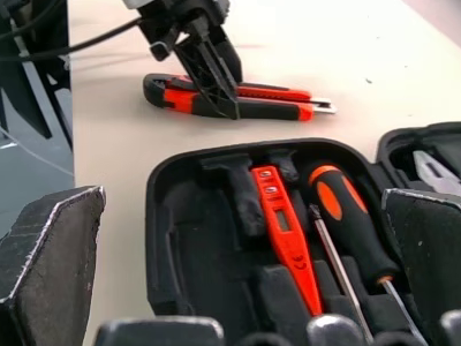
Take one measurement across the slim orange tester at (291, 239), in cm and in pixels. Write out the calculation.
Actual span ≈ 2.0 cm
Edges: (272, 246), (304, 235)
Span in the image = sqrt((304 - 272)^2 + (246 - 235)^2) = 34 px
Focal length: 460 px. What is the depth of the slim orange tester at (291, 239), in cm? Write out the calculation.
Depth = focal length * actual span / span in the image = 460 * 2.0 / 34 = 27.1 cm
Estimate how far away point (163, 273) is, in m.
0.23
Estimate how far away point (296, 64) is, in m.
0.43
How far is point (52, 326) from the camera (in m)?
0.07
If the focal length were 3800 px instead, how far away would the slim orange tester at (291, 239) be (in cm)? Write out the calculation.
Depth = focal length * actual span / span in the image = 3800 * 2.0 / 34 = 223.5 cm
